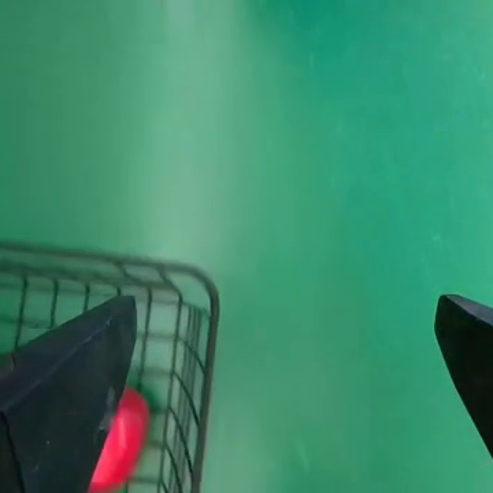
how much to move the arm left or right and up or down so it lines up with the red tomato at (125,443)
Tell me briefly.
Shift 10.1 cm to the left and 17.6 cm down.

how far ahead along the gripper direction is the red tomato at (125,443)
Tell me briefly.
14.0 cm more.

